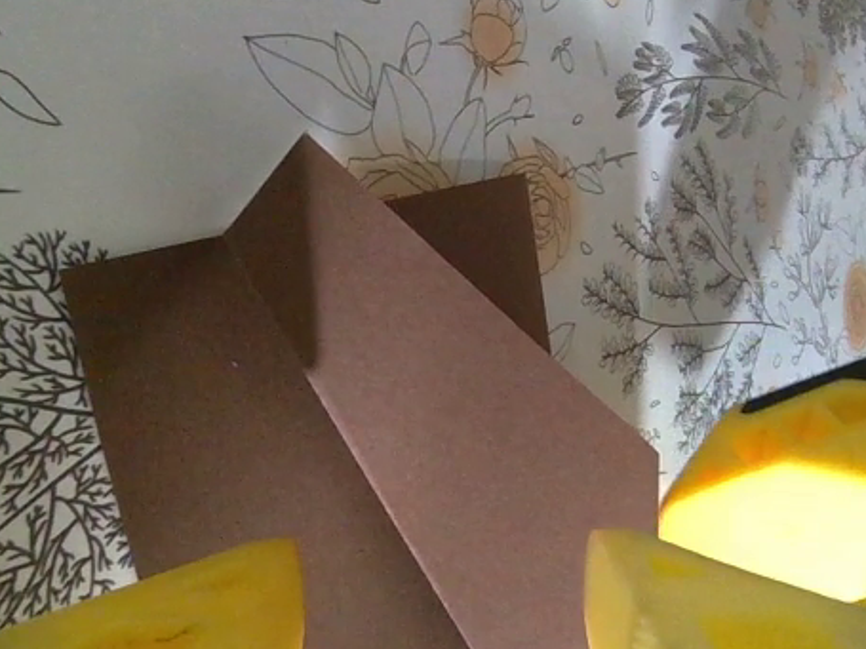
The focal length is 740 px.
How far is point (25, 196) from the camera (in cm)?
9.2
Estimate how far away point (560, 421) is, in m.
0.133
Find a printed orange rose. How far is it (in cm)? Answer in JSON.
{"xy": [549, 185], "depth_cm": 16.6}
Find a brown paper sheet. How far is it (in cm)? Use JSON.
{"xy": [490, 455], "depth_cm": 12.8}
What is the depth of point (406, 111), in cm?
13.6
